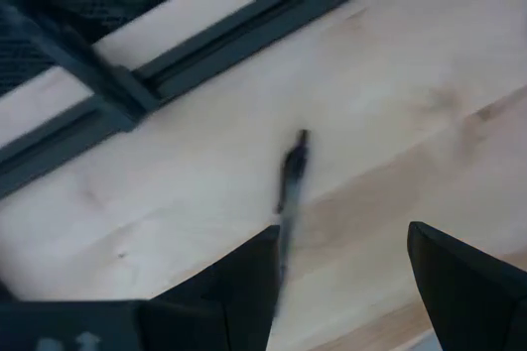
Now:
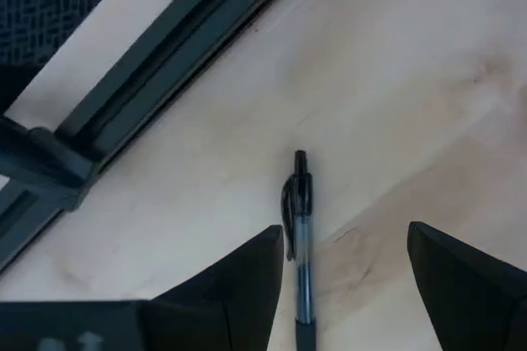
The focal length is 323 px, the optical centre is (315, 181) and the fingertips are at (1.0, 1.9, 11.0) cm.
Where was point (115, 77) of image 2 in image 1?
[184, 47]
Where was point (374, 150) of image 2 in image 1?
[355, 142]
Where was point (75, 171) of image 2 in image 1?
[140, 102]
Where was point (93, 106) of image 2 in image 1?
[165, 62]
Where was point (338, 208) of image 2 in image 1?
[321, 181]
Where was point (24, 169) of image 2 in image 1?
[104, 90]
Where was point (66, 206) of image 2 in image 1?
[124, 127]
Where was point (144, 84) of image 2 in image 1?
[204, 57]
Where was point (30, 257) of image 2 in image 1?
[67, 168]
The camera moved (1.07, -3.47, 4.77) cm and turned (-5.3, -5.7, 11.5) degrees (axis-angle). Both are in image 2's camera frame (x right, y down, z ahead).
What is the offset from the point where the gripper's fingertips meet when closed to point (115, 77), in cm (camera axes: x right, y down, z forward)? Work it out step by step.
Match in image 1: (184, 47)
Lens distortion: small
Corrected for the turn = (184, 47) rotated by (5.3, 5.7, -11.5) degrees = (189, 43)
Shift in x = 189 - 115 = 74 px
Pixels from centre = 189 - 315 = -126 px
Depth = (focal length × move right - pixels from centre × move ahead) / shift = (323 × 1.07 - (-126) × 4.77) / 74 = (345.61 - (-601.02)) / 74 = 946.63 / 74 = 12.8 cm
Right of the camera = (x - centre x) × depth / focal length = (115 - 315) × 12.8 / 323 = -7.9 cm
Down from the camera = (y - centre y) × depth / focal length = (77 - 181) × 12.8 / 323 = -4.1 cm
From the fingertips = (right, down, depth) - fingertips = (-7.9, -4.1, 12.8) - (1.0, 1.9, 11.0) = (-8.9, -6.0, 1.8) cm
Between the fingers? no
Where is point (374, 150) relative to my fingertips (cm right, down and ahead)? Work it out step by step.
Match in image 1: (355, 142)
Lens distortion: small
Corrected for the turn = (355, 142) rotated by (5.3, 5.7, -11.5) degrees = (377, 100)
Shift in y = 100 - 150 = -50 px
Pixels from centre = 100 - 181 = -81 px
Depth = (focal length × move down - pixels from centre × move ahead) / shift = (323 × (-3.47) - (-81) × 4.77) / (-50) = (-1120.81 - (-386.37)) / (-50) = -734.44 / (-50) = 14.7 cm
Right of the camera = (x - centre x) × depth / focal length = (374 - 315) × 14.7 / 323 = 2.7 cm
Down from the camera = (y - centre y) × depth / focal length = (150 - 181) × 14.7 / 323 = -1.4 cm
From the fingertips = (right, down, depth) - fingertips = (2.7, -1.4, 14.7) - (1.0, 1.9, 11.0) = (1.7, -3.3, 3.7) cm
Between the fingers? no
